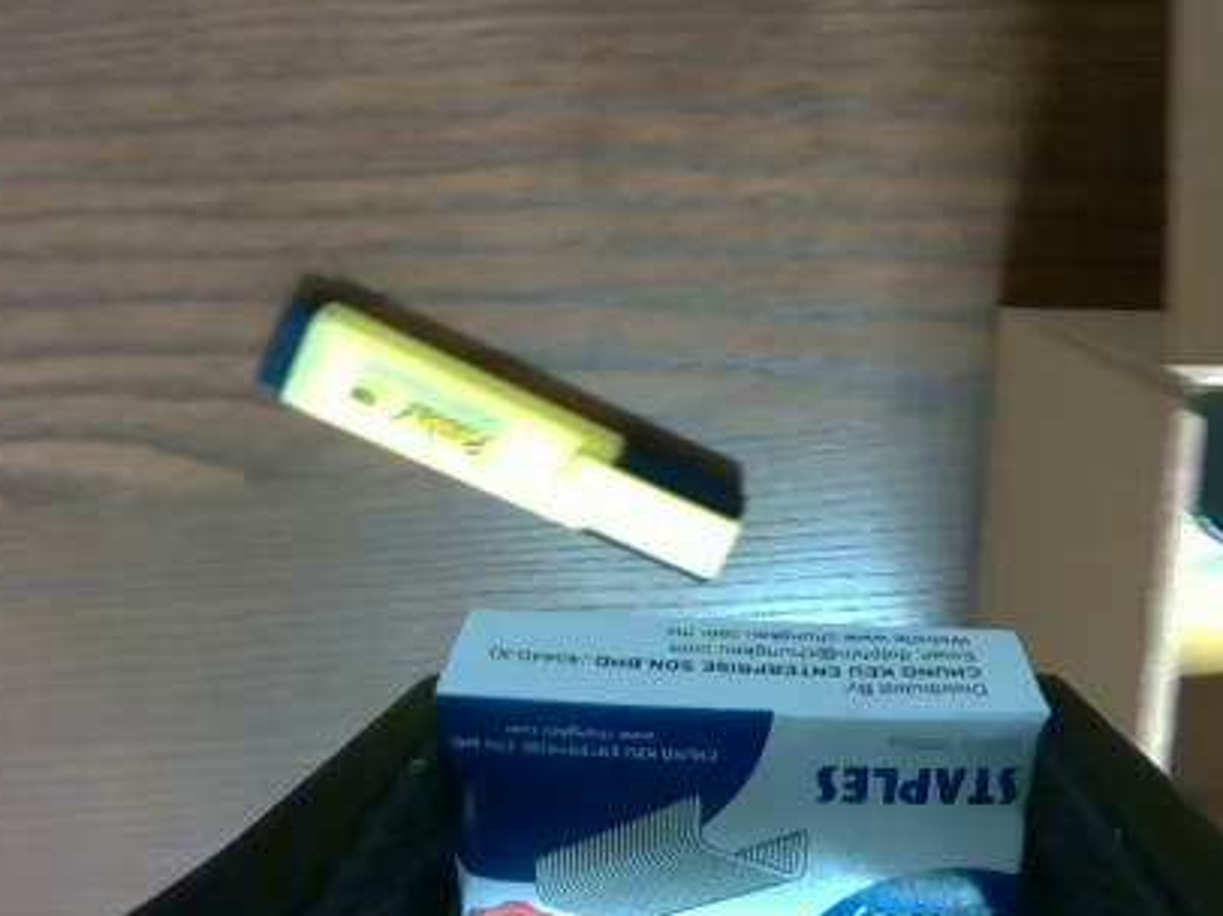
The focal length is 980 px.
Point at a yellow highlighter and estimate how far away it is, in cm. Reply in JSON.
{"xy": [375, 381], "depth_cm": 22.3}
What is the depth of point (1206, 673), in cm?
25.3
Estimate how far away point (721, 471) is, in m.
0.242
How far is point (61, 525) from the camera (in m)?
0.244
